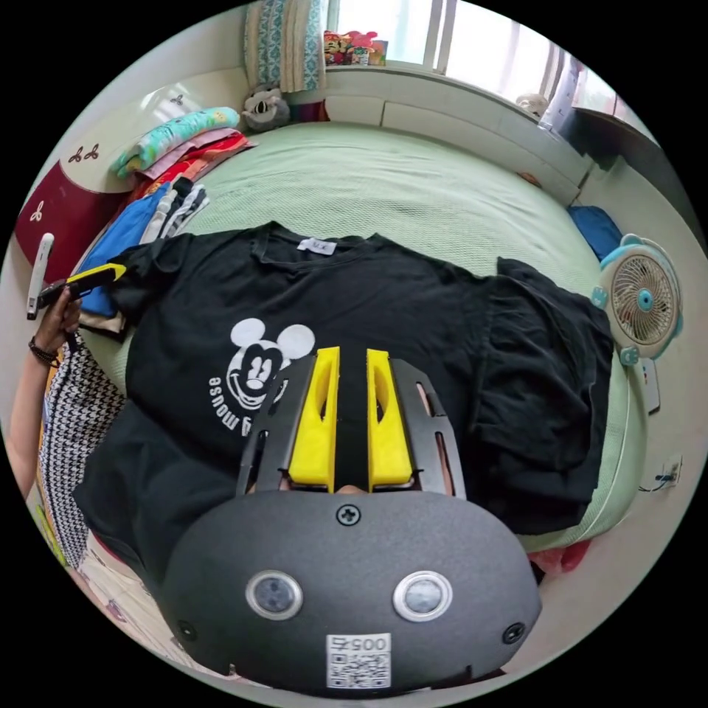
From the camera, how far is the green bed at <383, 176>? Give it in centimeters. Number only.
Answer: 39.2
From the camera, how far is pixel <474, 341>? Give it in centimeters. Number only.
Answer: 21.6
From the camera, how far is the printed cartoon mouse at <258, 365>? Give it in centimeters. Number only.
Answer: 22.0
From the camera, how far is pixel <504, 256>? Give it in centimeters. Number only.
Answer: 29.6
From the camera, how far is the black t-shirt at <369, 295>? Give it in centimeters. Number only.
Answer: 25.3
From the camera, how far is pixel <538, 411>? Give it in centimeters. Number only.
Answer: 15.3
